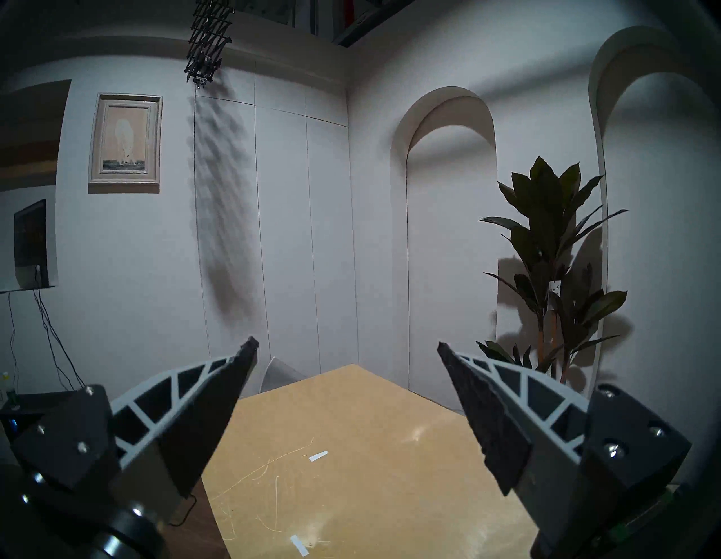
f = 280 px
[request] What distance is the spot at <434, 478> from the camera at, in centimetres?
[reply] Approximately 48.0 cm
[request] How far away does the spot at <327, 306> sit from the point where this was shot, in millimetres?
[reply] Approximately 2210 mm
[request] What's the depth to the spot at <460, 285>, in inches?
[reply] Approximately 70.7 in
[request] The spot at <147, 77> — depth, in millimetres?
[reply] Approximately 1318 mm
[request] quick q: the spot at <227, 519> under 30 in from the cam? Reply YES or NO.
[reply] YES
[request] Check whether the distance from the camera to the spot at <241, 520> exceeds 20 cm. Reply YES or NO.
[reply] YES
